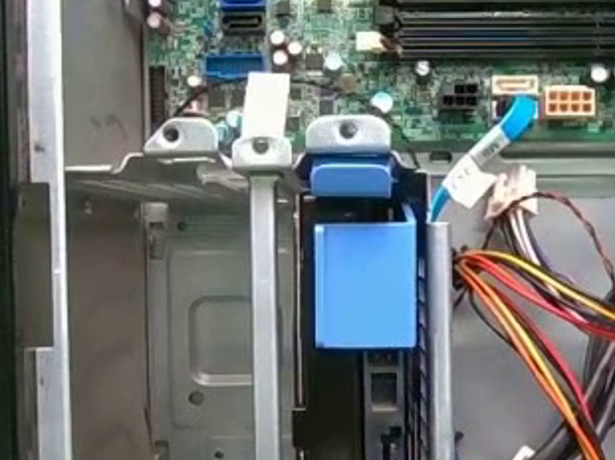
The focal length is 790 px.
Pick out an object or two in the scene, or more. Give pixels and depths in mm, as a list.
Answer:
- disk (368, 274): 164 mm

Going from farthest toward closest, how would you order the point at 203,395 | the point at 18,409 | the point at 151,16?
the point at 203,395 → the point at 151,16 → the point at 18,409

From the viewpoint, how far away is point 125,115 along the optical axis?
28.8 centimetres

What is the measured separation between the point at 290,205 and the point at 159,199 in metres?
0.133

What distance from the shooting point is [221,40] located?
1.008ft

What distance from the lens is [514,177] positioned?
30.4cm

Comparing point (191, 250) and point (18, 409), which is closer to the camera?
point (18, 409)

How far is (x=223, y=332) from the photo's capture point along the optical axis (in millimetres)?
324

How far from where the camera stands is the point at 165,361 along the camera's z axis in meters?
0.324

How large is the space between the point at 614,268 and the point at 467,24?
0.373ft

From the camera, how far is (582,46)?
0.296 metres

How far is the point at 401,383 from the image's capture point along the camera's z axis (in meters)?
0.169

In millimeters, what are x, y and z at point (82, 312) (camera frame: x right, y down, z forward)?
(-68, 25, 242)

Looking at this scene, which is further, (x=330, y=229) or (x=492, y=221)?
(x=492, y=221)

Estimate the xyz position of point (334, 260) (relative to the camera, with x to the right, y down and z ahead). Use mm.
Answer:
(6, 7, 164)

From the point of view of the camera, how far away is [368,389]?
16.8 cm

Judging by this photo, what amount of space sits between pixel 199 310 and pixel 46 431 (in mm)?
167

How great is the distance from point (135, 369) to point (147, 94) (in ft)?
0.346
